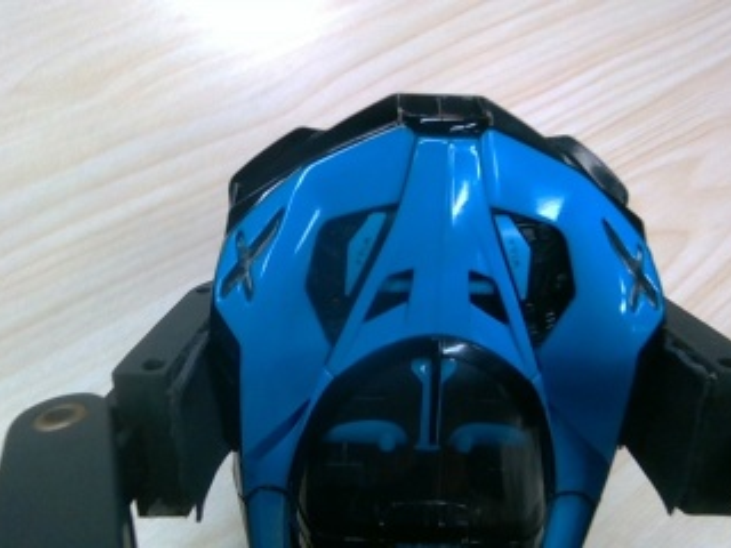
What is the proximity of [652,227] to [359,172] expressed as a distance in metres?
0.170

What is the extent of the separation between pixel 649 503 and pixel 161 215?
0.622ft

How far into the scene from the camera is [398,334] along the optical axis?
0.067 m

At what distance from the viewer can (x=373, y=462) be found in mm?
70

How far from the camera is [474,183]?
6.3 centimetres

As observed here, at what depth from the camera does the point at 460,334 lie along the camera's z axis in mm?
66

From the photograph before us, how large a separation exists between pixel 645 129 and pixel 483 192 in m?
0.185

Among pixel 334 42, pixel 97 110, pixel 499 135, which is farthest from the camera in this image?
pixel 334 42

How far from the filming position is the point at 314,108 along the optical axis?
0.645 feet

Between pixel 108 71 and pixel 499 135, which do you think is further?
pixel 108 71

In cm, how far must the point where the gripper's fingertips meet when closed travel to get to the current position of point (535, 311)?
4.8

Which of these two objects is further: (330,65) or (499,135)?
(330,65)

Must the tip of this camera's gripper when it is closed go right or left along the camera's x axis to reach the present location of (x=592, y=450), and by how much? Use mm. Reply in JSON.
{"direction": "right", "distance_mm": 24}

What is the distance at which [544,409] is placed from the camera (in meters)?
0.069

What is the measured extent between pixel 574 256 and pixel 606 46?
20.3 cm

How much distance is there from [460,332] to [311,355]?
20mm

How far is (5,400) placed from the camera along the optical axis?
0.151 m

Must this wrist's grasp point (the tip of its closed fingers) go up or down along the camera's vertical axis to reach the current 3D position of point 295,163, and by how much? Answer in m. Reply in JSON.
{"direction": "up", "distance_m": 0.023}

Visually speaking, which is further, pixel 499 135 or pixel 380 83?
pixel 380 83

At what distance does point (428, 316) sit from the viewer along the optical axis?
0.066m

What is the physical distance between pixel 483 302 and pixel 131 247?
0.143 meters

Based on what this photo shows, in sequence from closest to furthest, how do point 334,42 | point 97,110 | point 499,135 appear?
point 499,135 → point 97,110 → point 334,42

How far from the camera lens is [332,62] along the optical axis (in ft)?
0.674

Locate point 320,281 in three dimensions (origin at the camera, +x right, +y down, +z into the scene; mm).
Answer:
(-6, 1, 67)

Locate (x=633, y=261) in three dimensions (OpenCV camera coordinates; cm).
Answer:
(3.6, -0.2, 6.5)

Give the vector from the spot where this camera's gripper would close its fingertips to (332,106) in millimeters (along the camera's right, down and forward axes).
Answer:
(-23, -75, 84)

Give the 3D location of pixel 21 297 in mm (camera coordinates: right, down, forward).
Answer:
(-113, 8, 162)
